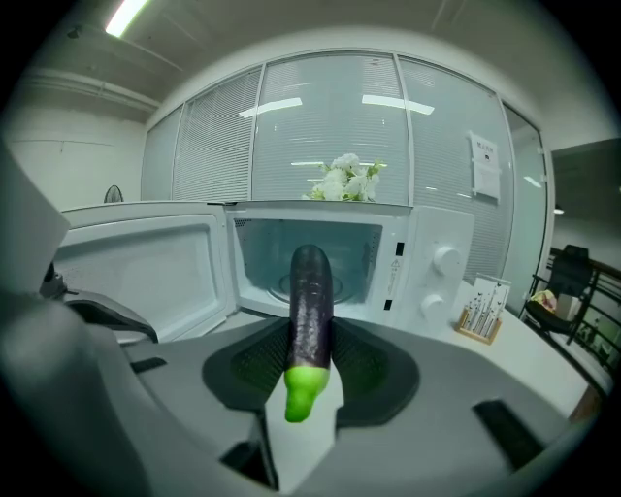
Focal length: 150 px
**Depth-wise, the spot at pixel x=220, y=130 or the spot at pixel x=326, y=202: which comes first?**
The spot at pixel x=326, y=202

**Depth-wise, the microwave at x=427, y=261 or the eggplant at x=310, y=290: which comes first?**
The eggplant

**Depth-wise, the spot at pixel x=435, y=261 or the spot at pixel x=260, y=150: which comes first?**
The spot at pixel x=435, y=261

